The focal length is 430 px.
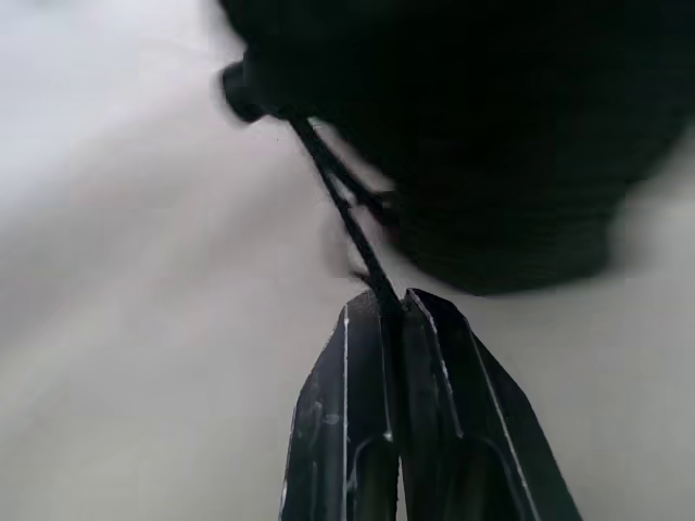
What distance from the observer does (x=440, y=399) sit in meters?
0.062

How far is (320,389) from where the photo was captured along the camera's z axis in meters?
0.064

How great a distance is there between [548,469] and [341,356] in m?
0.033

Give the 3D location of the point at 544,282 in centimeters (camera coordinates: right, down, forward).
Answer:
(5.4, 0.6, 11.5)

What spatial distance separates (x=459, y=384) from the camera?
2.43 inches

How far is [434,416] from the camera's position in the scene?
0.062 m

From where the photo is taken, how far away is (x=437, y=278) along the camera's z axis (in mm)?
122

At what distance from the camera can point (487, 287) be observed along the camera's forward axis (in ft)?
0.384

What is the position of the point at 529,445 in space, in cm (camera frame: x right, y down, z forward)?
(2.6, 2.5, 5.8)

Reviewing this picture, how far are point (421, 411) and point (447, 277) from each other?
2.43 inches

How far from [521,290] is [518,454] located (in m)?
0.067

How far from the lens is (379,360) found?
0.223 ft

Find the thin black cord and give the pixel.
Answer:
[342,206]

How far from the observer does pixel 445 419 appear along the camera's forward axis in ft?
0.197
